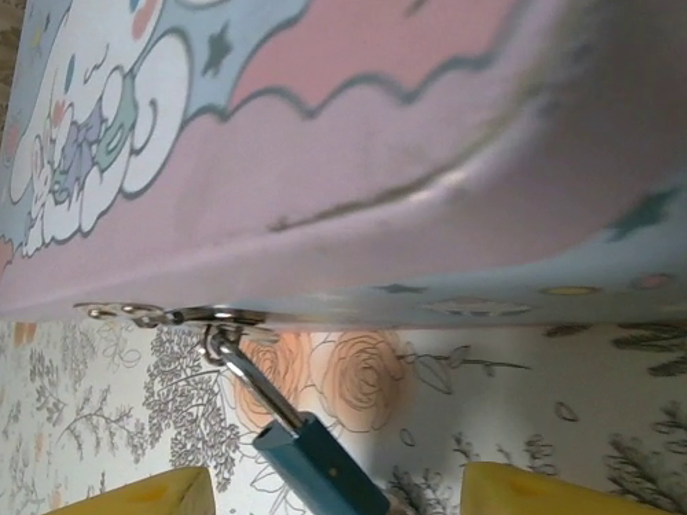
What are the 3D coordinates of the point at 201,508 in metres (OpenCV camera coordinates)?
(-0.023, 0.041, 0.085)

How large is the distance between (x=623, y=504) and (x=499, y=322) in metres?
0.04

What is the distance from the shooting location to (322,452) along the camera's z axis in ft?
0.36

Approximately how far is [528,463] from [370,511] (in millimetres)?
33

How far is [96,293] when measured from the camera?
0.242 feet

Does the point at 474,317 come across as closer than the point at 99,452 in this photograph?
Yes

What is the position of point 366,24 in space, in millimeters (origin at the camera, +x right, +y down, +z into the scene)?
(2, -16, 38)

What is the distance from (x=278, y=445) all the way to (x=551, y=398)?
0.176 feet

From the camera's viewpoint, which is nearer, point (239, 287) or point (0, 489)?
point (239, 287)

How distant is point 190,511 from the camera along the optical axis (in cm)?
7.9

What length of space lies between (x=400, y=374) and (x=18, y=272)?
0.09 m

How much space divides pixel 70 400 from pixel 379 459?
0.797 feet

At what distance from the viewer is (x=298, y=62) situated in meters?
0.04

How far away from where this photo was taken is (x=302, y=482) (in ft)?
0.36

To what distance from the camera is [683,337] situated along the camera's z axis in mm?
84

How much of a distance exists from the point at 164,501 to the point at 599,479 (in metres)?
0.07

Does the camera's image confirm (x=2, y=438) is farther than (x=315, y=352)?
Yes

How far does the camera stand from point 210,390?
186 millimetres

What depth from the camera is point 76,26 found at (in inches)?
4.15

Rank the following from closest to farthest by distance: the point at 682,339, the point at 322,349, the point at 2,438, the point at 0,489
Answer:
the point at 682,339 < the point at 322,349 < the point at 0,489 < the point at 2,438

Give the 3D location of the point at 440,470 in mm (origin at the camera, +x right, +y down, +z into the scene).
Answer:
(21, 45, 112)

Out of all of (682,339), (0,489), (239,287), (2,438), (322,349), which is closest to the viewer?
(239,287)

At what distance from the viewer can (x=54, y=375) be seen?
33.1 centimetres
